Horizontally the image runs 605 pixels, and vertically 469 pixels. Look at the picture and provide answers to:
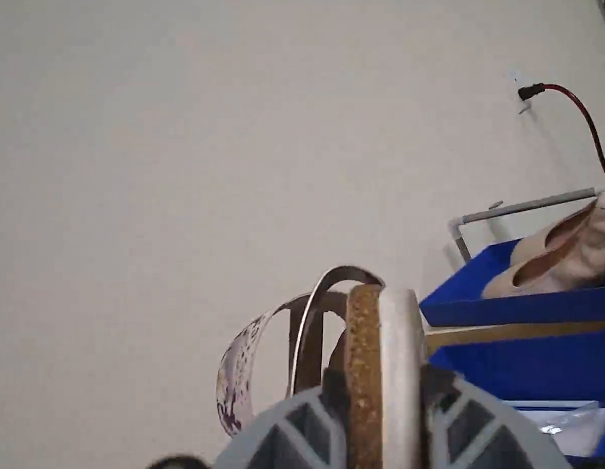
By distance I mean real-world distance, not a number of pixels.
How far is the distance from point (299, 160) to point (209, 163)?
12.6 centimetres

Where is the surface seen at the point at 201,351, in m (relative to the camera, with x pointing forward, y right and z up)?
(0.538, -0.110, -0.124)

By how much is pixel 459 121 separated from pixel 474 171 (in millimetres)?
97

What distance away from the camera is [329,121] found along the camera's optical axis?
0.70 meters

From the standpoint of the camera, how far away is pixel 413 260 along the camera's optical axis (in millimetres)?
743

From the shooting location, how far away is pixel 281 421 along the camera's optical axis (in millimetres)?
100

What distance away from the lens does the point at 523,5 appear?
1.14 m

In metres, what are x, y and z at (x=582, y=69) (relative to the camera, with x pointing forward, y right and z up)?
(1.289, 0.795, 0.484)

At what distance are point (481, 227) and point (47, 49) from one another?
0.69 m

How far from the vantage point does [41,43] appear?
0.50 metres

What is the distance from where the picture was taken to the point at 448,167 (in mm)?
835

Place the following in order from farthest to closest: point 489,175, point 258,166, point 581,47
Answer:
point 581,47, point 489,175, point 258,166

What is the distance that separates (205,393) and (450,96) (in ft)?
2.17

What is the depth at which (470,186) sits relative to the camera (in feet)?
2.82

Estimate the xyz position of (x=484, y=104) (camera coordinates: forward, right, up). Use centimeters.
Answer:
(94.3, 35.8, 26.4)

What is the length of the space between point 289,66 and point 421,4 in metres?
0.37

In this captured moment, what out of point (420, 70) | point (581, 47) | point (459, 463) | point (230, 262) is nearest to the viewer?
point (459, 463)

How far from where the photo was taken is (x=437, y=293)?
65.2cm

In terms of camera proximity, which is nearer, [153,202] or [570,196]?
[153,202]

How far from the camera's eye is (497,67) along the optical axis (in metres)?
1.00

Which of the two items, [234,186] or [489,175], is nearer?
[234,186]

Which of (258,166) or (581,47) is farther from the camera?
(581,47)

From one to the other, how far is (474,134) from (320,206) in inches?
16.09
